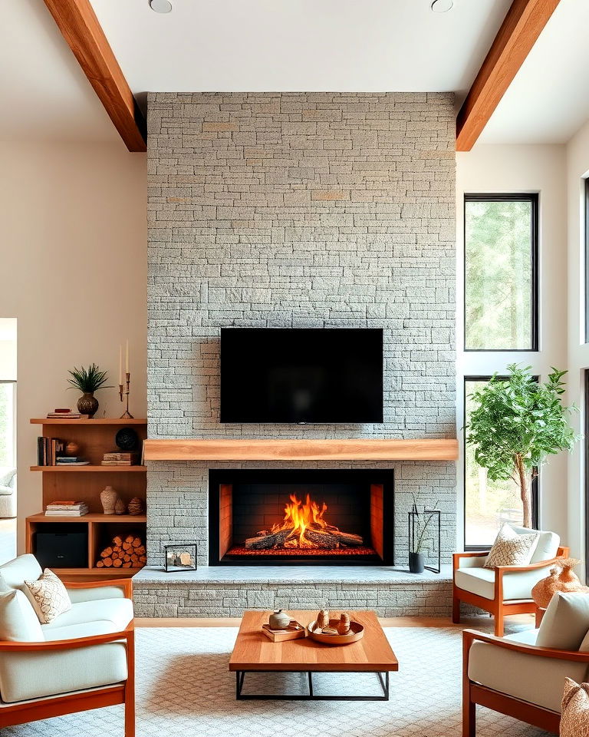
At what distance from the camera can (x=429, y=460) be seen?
216 inches

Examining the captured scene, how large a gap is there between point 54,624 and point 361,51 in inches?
162

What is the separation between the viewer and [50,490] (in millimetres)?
6133

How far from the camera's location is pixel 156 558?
5535 mm

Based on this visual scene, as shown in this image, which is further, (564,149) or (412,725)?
(564,149)

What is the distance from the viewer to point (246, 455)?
17.7 feet

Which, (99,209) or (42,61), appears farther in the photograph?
(99,209)

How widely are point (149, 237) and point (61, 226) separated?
3.95 feet

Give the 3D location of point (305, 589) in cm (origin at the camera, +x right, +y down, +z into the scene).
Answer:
(8, 164, 518)

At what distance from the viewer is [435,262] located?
5582 mm

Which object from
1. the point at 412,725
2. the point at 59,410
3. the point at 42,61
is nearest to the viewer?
the point at 412,725

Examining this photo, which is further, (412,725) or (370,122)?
(370,122)

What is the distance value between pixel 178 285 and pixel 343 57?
2095mm

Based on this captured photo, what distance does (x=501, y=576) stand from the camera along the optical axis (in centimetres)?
458

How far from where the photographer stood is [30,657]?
3111 millimetres

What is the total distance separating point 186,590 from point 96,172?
12.2 ft

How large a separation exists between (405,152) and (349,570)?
334 cm

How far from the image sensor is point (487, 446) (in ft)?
18.0

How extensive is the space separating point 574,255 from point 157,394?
12.3 feet

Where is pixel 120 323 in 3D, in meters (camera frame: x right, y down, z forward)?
(-1.56, -0.40, 6.27)

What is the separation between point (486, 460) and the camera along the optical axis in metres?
5.55

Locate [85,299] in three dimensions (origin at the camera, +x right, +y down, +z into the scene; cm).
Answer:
(-187, -62, 628)

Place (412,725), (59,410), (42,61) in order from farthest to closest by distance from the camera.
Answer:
1. (59,410)
2. (42,61)
3. (412,725)
